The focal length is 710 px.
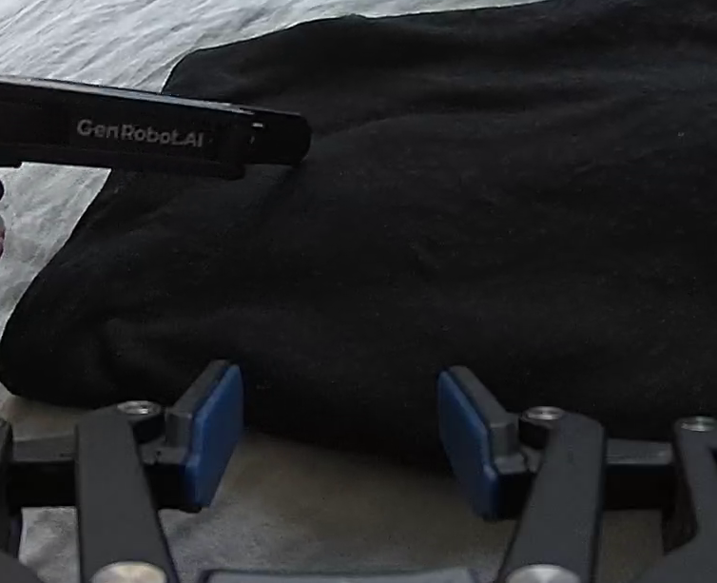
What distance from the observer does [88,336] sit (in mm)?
251

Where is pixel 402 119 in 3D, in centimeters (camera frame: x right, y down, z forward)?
(1.7, -6.4, 25.7)

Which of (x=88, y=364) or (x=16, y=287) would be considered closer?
(x=88, y=364)

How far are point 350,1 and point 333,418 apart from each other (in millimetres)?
245

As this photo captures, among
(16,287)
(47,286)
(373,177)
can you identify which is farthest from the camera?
(16,287)

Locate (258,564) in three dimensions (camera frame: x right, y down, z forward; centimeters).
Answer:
(-2.6, 7.5, 18.1)

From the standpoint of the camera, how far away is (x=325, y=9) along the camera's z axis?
352mm

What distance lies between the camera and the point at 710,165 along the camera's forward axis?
18.0 centimetres

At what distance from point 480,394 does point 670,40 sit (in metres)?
0.168

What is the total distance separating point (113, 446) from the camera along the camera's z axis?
8.6 cm

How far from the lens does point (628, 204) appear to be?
190 mm

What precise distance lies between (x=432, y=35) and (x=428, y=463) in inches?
7.00

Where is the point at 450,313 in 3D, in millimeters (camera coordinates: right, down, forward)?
(26, 6, 197)

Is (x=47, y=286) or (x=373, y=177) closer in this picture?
(x=373, y=177)

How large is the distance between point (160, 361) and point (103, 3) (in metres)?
0.434

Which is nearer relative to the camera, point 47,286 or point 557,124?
point 557,124

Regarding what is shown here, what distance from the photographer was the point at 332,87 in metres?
0.291

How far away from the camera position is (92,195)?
33.7 cm

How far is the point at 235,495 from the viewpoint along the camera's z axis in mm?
197

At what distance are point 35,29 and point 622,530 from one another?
65.5cm

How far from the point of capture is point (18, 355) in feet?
0.855

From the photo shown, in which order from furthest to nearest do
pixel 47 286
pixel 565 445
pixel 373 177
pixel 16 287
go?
1. pixel 16 287
2. pixel 47 286
3. pixel 373 177
4. pixel 565 445

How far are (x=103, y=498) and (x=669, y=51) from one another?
0.223 metres
